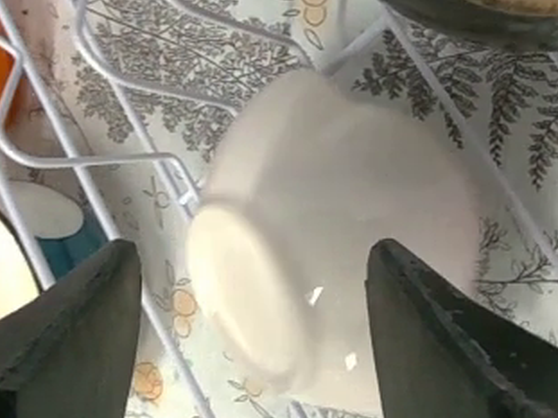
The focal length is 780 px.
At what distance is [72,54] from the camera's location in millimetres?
328

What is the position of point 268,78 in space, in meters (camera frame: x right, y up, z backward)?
(-0.004, 0.046, -0.270)

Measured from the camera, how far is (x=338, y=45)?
0.252 metres

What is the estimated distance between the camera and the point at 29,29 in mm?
342

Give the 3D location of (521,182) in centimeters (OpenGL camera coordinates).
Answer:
(6.9, 0.8, -22.5)

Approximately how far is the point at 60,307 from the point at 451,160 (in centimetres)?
11.6

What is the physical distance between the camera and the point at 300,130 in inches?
7.25

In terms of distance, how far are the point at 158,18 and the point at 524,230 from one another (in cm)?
15.8

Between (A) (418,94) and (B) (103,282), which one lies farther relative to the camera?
(A) (418,94)

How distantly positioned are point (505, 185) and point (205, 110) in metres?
0.116

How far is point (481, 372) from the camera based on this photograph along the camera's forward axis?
0.084m

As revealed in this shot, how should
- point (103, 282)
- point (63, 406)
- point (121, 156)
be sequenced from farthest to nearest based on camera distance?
point (121, 156), point (103, 282), point (63, 406)

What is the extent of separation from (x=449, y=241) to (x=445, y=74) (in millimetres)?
67

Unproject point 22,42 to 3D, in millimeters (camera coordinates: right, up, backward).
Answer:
(-111, 72, -328)

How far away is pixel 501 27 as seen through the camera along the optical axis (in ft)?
0.444

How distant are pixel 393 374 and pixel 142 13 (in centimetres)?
21.8

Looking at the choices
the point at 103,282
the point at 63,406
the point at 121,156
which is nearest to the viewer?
the point at 63,406

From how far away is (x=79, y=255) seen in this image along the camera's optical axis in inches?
11.02

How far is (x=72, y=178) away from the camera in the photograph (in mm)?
339

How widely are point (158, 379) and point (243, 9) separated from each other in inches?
6.15

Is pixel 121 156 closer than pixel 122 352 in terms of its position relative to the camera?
No

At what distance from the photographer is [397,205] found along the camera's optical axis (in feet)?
0.601

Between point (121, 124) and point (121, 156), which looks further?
point (121, 124)
